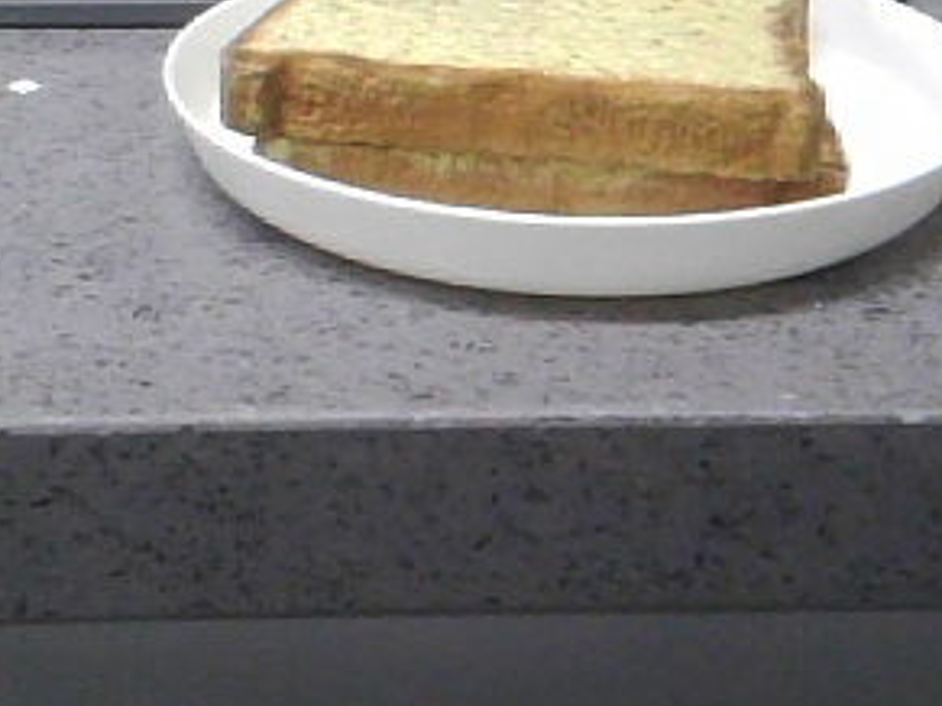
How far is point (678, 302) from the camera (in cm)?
29.2
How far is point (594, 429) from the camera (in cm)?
26.3
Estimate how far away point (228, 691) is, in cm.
30.5
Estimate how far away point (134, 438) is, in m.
0.261
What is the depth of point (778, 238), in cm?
28.4
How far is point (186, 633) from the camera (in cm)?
30.0
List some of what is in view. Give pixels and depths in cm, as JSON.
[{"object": "white round plate", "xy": [898, 85], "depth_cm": 38.3}]
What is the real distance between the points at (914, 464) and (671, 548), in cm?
4.3
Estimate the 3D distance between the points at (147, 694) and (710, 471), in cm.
11.9
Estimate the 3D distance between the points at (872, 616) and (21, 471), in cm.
16.2
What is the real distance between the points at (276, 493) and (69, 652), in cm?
6.6
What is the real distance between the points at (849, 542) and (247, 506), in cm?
10.3
